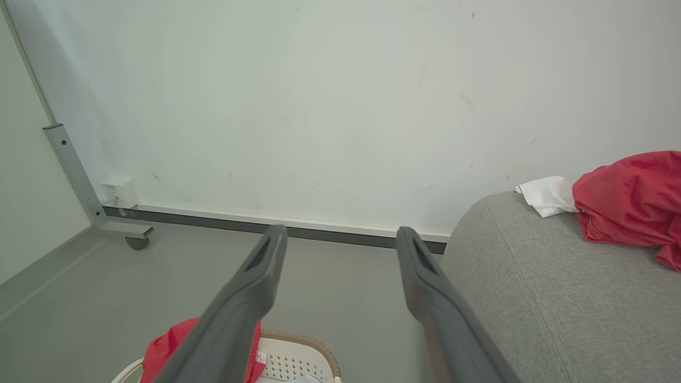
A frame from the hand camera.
Identify whichever of the point at (312, 375) and the point at (151, 109) lies farther from the camera.
a: the point at (312, 375)
b: the point at (151, 109)
b
Tell me if the point at (179, 246) is beyond 600 millimeters from the camera.
a: No
b: Yes
b
Quick one: depth of the point at (550, 113)?
a: 305 millimeters
b: 594 millimeters
b
Please identify which of the point at (124, 152) and the point at (185, 375) is nearest the camera.
a: the point at (185, 375)
b: the point at (124, 152)
a
Can you tell how far the point at (46, 236) is from the camera?
a: 74 millimeters
b: 331 millimeters
c: 697 millimeters
d: 157 millimeters
c
